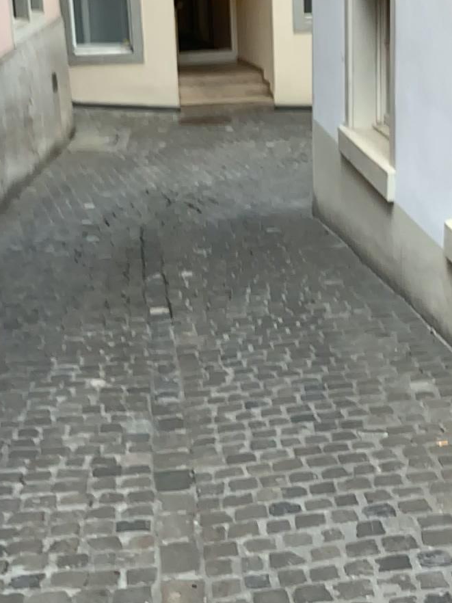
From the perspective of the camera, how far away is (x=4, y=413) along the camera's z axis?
13.6 ft

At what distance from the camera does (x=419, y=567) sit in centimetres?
285

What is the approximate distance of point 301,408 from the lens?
404 cm

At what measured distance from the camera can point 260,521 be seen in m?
3.19

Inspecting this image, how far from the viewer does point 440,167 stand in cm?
446

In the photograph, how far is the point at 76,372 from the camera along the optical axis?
458 cm

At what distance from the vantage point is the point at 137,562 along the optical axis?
3.02 m

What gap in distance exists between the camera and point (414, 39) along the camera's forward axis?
4.65 metres
